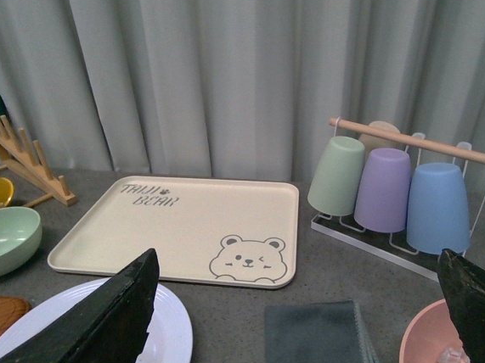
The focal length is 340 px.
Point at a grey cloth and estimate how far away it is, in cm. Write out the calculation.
Location: (318, 342)
Opposite edges: (265, 340), (369, 340)
Size in the image = 369 - 265 = 104 px
True size ≈ 11.9 cm
Depth = focal length * true size / size in the image = 340 * 11.9 / 104 = 38.9 cm
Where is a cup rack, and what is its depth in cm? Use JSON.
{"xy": [341, 228], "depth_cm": 56.0}
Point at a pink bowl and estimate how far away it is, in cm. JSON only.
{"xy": [422, 343], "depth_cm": 32.4}
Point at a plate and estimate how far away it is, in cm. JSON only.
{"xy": [164, 360], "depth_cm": 35.5}
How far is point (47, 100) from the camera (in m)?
0.685
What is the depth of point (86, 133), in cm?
71.8
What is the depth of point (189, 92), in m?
0.640
